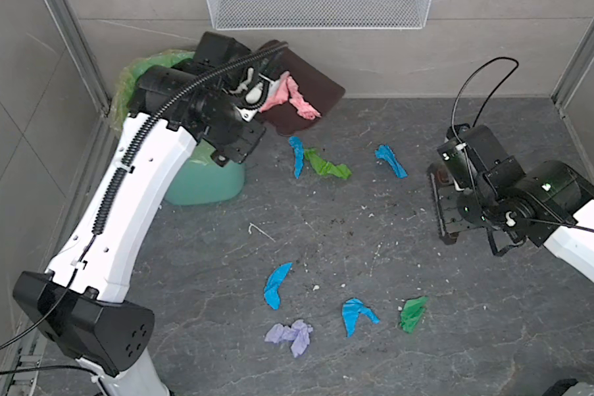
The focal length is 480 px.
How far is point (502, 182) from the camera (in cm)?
55.2
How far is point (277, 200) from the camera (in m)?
1.04
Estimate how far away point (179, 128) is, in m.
0.48
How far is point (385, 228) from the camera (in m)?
1.00
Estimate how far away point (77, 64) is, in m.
1.14
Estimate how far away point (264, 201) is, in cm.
104.4
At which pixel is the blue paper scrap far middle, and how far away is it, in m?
(385, 152), 1.107 m
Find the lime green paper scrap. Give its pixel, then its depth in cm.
(338, 170), 106.9 cm
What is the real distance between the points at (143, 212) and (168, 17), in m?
0.72
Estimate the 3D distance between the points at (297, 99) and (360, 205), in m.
0.35
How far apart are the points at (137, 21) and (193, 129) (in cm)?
70.2
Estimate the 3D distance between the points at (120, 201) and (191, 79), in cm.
14.5
